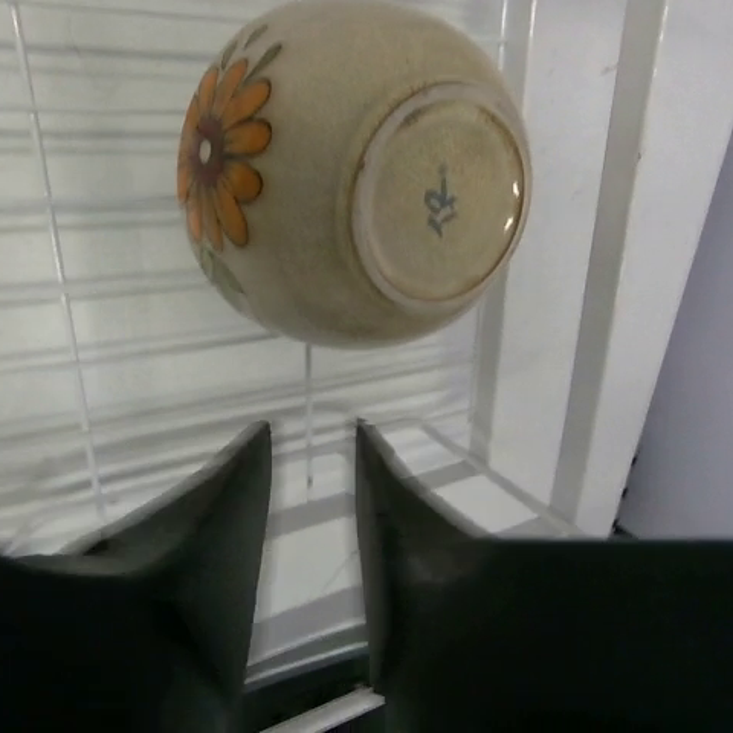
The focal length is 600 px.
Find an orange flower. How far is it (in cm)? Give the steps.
Location: (234, 141)
Edges: (206, 236), (241, 60)
Apparent size = sqrt((241 - 206)^2 + (236 - 60)^2) = 179 px
Actual size ≈ 4.9 cm
Depth = focal length * actual size / apparent size = 600 * 4.9 / 179 = 16.4 cm
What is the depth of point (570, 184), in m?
0.333
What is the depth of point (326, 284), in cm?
16.1
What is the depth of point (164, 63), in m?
0.217
